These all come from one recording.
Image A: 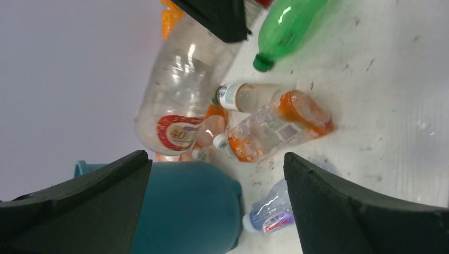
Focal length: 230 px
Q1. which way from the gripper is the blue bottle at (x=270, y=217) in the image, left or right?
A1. right

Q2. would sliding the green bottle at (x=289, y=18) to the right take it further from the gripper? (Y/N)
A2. Y.

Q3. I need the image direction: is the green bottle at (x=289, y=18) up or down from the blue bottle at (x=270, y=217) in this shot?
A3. up

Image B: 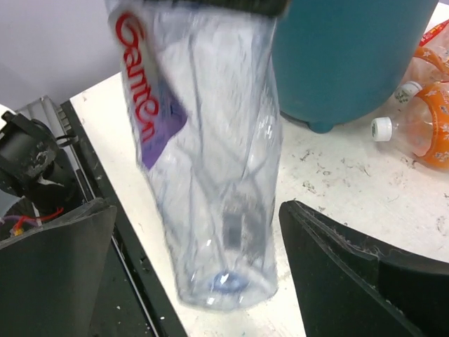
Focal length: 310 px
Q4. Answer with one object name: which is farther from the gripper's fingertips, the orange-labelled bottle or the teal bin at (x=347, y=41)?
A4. orange-labelled bottle

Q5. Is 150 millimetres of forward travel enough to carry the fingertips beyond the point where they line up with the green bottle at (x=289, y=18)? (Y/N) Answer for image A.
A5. N.

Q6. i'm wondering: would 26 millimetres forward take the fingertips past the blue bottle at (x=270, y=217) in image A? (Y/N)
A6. N.

